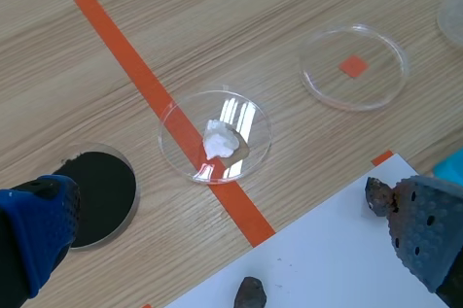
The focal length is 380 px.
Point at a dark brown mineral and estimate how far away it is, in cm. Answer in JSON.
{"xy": [250, 301], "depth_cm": 23.6}
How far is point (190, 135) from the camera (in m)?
0.314
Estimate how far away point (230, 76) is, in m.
0.338
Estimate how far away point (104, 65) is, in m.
0.353
